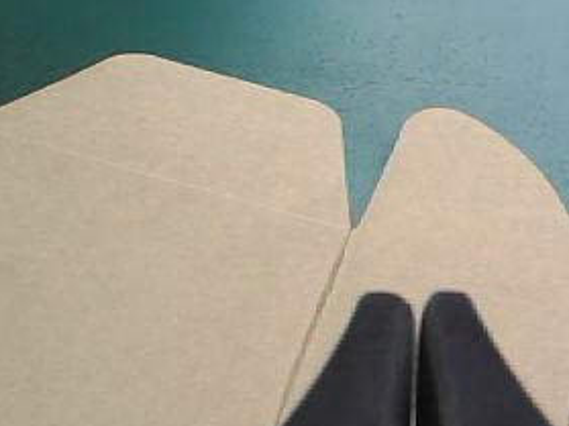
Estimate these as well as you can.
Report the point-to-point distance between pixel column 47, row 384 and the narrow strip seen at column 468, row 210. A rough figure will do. 0.19 m.
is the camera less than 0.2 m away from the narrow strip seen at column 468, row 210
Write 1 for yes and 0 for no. 0
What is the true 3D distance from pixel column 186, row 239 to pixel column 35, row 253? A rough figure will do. 0.06 m.
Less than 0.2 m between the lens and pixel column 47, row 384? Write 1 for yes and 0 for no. 0
